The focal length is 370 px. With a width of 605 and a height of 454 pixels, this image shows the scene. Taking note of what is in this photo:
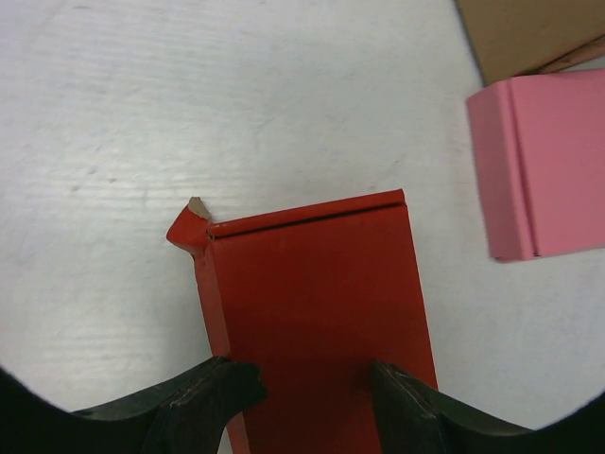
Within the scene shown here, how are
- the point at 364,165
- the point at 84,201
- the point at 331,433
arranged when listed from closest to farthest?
1. the point at 331,433
2. the point at 84,201
3. the point at 364,165

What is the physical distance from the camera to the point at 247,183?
0.532 ft

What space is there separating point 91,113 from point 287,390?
0.435ft

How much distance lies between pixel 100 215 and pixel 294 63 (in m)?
0.106

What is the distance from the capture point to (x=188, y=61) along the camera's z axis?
16.0 cm

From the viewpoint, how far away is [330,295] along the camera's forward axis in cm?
12.9

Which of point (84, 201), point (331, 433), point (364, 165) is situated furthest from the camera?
point (364, 165)

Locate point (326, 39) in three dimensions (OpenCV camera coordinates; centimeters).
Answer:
(1.2, -8.7, 17.2)

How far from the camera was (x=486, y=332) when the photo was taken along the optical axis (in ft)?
0.598

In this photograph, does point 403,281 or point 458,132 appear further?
point 458,132

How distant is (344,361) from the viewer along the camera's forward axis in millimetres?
129

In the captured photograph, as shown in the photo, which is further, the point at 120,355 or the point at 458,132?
the point at 458,132

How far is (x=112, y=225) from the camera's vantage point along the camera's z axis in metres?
0.151

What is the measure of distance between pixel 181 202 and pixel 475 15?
6.25 inches

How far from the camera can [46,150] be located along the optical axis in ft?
0.482

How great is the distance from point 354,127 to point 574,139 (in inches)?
3.87

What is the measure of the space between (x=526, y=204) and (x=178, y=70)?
0.529 ft

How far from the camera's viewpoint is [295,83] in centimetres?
16.9

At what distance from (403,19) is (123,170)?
14.9 centimetres

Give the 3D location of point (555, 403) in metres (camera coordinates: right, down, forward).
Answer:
(0.131, 0.091, 0.189)

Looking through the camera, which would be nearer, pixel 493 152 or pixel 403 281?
pixel 403 281

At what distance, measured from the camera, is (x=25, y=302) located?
0.143m

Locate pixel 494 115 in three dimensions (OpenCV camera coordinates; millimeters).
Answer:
(86, -49, 164)
